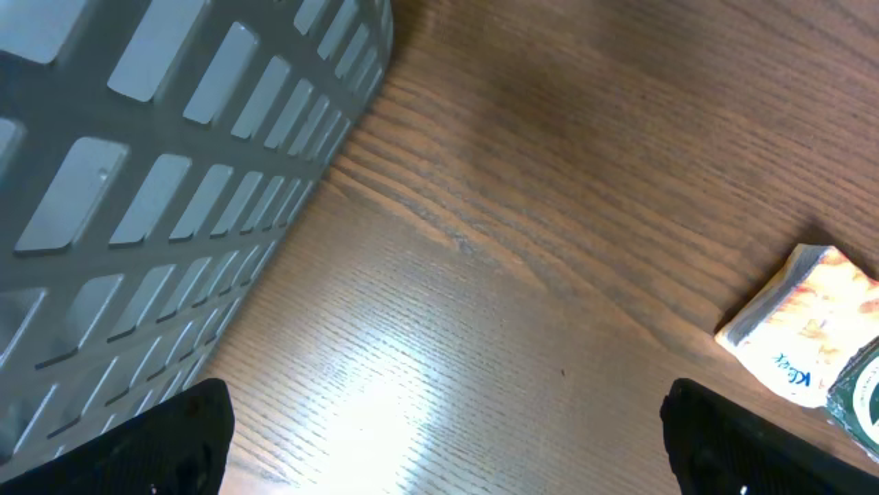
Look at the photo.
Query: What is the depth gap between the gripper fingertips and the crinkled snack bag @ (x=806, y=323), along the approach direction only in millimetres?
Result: Still 121 millimetres.
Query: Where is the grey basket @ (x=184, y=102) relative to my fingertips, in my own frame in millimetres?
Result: Approximately 66 millimetres to the left, 56 millimetres up and 49 millimetres forward.
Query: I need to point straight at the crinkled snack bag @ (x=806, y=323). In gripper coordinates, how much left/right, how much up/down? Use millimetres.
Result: The sideways and vertical offset from the gripper's axis to the crinkled snack bag @ (x=806, y=323) is 193 millimetres to the right and 66 millimetres down.
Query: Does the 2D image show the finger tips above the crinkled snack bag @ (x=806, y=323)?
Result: No.
